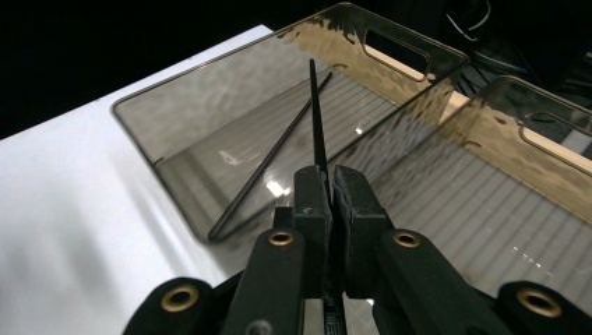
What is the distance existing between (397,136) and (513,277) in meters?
0.131

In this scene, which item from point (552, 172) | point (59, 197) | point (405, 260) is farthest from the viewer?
point (59, 197)

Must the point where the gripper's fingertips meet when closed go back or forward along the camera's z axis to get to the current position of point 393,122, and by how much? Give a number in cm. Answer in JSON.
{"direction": "forward", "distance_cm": 11.0}

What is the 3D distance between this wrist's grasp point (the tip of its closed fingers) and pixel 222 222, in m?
0.162

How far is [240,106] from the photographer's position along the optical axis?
0.321 m

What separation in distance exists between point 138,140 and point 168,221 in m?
0.076

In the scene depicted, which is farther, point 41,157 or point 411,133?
point 41,157

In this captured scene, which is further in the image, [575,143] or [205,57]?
[205,57]

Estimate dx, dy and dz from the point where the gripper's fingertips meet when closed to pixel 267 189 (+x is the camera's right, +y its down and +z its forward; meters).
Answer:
(-0.034, 0.013, 0.159)

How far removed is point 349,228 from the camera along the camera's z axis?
0.075 meters

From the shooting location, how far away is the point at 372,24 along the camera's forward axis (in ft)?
1.037

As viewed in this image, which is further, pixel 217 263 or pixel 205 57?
pixel 205 57

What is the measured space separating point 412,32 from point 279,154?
170mm

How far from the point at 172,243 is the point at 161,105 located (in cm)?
11.8

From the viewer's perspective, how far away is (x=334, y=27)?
1.126 feet

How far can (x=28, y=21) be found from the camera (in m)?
0.360

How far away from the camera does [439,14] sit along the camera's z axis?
44.29 inches

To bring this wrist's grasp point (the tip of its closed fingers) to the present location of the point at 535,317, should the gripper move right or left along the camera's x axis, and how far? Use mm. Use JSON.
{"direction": "right", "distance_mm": 31}

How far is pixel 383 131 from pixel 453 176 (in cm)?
9.8

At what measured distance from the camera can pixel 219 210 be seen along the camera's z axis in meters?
0.261

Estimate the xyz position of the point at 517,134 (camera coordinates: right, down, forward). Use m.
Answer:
(0.188, -0.028, 0.256)

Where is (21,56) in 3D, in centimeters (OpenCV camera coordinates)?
(-33.3, -13.5, 36.7)

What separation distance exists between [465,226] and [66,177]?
0.366 metres

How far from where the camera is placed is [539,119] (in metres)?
0.240

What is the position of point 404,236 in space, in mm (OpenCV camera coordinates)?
(25, 16, 69)

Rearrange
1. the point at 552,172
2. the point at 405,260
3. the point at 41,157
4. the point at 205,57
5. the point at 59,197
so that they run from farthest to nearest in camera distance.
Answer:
the point at 205,57 → the point at 41,157 → the point at 59,197 → the point at 552,172 → the point at 405,260

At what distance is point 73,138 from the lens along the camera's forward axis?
1.071 feet
